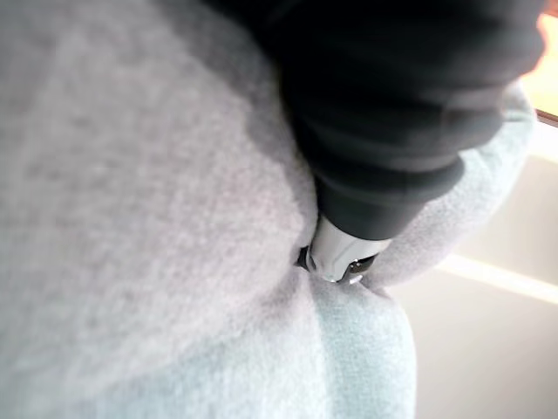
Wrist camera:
Of the spot at (426, 244) and the grey cloth @ (131, 219), nearest the camera position is the grey cloth @ (131, 219).
Looking through the camera, the spot at (80, 330) is about 51 mm away.
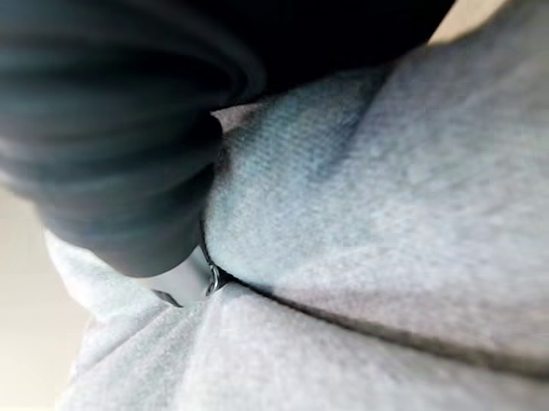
Looking through the camera, the cushion @ (386, 215) is about 48 mm away.
